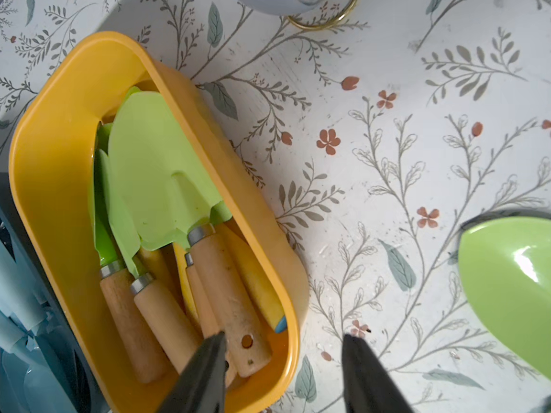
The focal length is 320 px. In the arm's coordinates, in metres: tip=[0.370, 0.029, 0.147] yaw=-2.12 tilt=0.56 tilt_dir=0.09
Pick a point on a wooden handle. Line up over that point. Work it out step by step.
Wooden handle: at (248, 345)
Going straight down, the gripper lands at: (359, 246)
Gap right in the image ≈ -0.056 m
Gap up in the image ≈ -0.047 m
Image right, in the arm's axes = (cos(yaw), sin(yaw)) = (cos(-2.12), sin(-2.12)) = (-0.522, -0.853)
Image up, in the arm's axes = (-sin(yaw), cos(yaw)) = (0.853, -0.522)
Move = gap right × image right + gap up × image up = -0.056 × (-0.522, -0.853) + (-0.047) × (0.853, -0.522) = (-0.011, 0.072) m
New position = tip + move = (0.370, 0.029) + (-0.011, 0.072) = (0.359, 0.101) m
Length of the move = √((-0.011)² + 0.072²) = 0.073 m
Lined up to begin with (within 0.02 m)? 0.073 ≥ 0.02, so no
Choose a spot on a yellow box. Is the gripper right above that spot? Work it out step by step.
Yellow box: at (107, 64)
Going straight down, the gripper lands at: (359, 246)
Gap right in the image ≈ -0.174 m
Gap up in the image ≈ 0.120 m
Image right, in the arm's axes = (cos(yaw), sin(yaw)) = (cos(-2.12), sin(-2.12)) = (-0.522, -0.853)
Image up, in the arm's axes = (-sin(yaw), cos(yaw)) = (0.853, -0.522)
Move = gap right × image right + gap up × image up = -0.174 × (-0.522, -0.853) + 0.120 × (0.853, -0.522) = (0.193, 0.086) m
New position = tip + move = (0.370, 0.029) + (0.193, 0.086) = (0.563, 0.115) m
Length of the move = √(0.193² + 0.086²) = 0.211 m
Lined up (within 0.02 m)? 0.211 ≥ 0.02, so no
